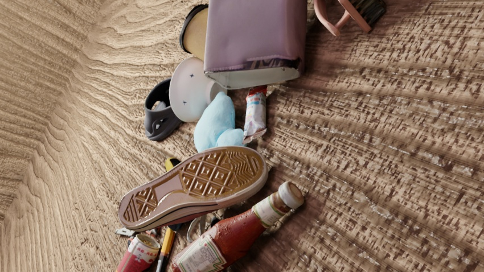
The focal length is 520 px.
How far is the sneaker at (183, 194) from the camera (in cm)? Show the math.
Opposite edges: (117, 213), (266, 162)
Real span parallel to the image plane ≈ 23.5 cm
Span in the image = √((266 - 117)² + (213 - 162)²) = 157 px
Distance from the camera = focal length × real span / span in the image = 520 × 23.5 / 157 = 77.8 cm
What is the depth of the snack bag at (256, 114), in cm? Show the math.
Opposite edges: (256, 87), (254, 138)
Real span parallel to the image plane ≈ 7.9 cm
Span in the image = √((256 - 254)² + (138 - 87)²) = 51 px
Distance from the camera = focal length × real span / span in the image = 520 × 7.9 / 51 = 80.5 cm
